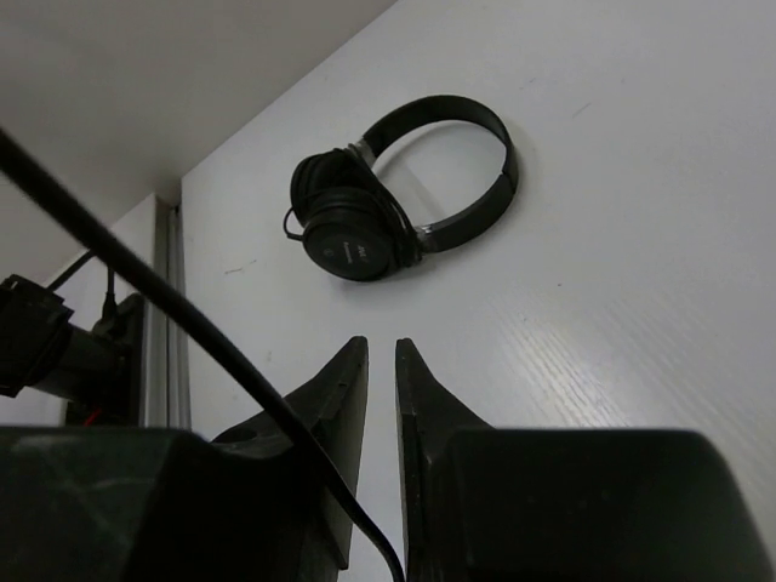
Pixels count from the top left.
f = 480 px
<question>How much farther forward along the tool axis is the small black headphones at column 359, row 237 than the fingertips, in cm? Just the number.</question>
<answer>14.6</answer>
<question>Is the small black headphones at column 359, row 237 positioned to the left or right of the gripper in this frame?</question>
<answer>left</answer>
